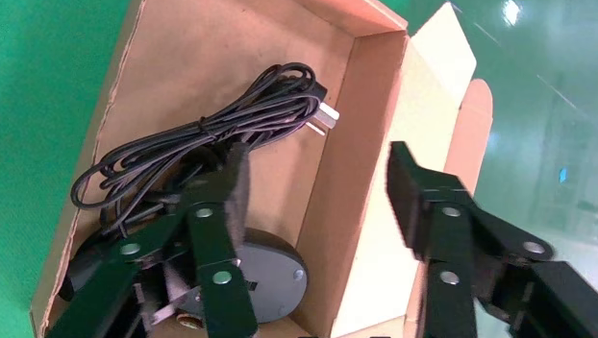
camera range to the mouse at pixel (265, 277) = 26 cm.
distance from camera to the spot at (121, 97) = 24 cm.
farther from lens, the spot at (26, 278) or the spot at (411, 123) = The spot at (411, 123).
viewer distance to the spot at (63, 193) = 23 cm.
the mouse at pixel (265, 277) to the spot at (580, 192) straight line = 67 cm.
depth difference (the spot at (549, 164) farther than the spot at (371, 257)) = 29 cm.
